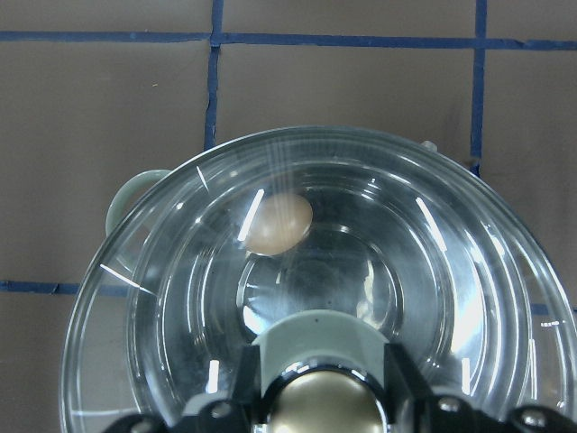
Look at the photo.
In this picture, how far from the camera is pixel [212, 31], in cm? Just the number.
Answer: 38.5
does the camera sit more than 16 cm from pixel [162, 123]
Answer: Yep
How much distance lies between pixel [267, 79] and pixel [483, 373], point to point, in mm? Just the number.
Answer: 290
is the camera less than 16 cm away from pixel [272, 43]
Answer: Nope
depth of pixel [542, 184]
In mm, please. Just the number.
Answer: 369
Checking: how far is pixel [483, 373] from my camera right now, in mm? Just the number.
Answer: 240
